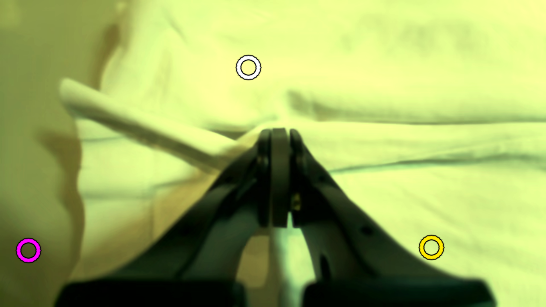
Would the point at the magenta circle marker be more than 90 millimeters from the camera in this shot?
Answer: Yes.
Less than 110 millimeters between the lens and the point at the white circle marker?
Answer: No.
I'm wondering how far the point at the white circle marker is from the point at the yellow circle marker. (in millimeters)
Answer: ~154 millimeters.
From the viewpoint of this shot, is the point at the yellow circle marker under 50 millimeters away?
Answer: No.
